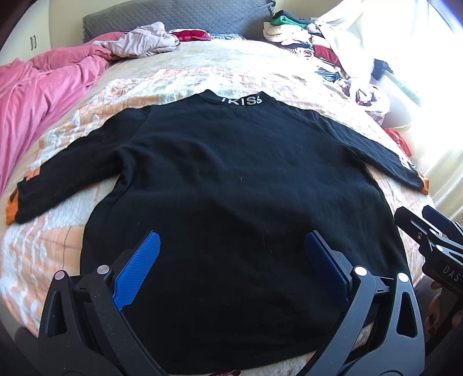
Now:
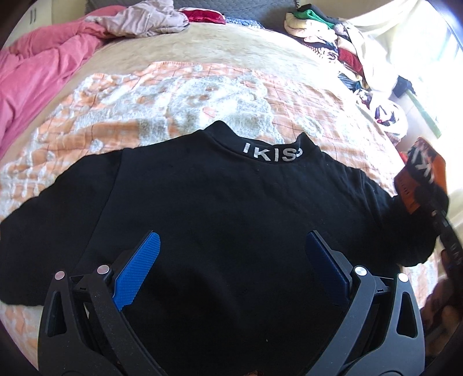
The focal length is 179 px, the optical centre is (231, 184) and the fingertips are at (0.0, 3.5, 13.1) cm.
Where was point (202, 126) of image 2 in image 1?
[197, 92]
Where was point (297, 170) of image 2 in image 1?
[258, 109]
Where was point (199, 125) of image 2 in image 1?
[195, 92]
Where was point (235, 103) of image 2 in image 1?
[218, 85]
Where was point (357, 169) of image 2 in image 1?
[310, 110]
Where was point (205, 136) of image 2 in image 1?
[199, 95]
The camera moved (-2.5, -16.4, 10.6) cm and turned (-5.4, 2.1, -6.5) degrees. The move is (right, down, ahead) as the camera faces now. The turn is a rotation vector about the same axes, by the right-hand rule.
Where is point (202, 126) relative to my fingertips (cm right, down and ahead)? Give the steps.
In image 1: (197, 92)
Lens distortion: too large to triangulate
Estimated depth ≈ 23.8 cm
Right of the camera ≈ -4.0 cm
Down from the camera ≈ -8.0 cm
From the fingertips = (right, down, depth) − fingertips = (-4.0, -8.0, 23.8) − (0.0, 3.5, 13.1) = (-4.0, -11.5, 10.7) cm
Is that point where the fingertips would close? no
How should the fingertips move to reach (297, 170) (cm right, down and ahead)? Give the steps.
In image 1: (258, 109)
Lens distortion: too large to triangulate
Estimated depth ≈ 22.3 cm
Right of the camera ≈ 8.8 cm
Down from the camera ≈ -1.8 cm
From the fingertips = (right, down, depth) − fingertips = (8.8, -1.8, 22.3) − (0.0, 3.5, 13.1) = (8.8, -5.3, 9.2) cm
Is that point where the fingertips would close? no
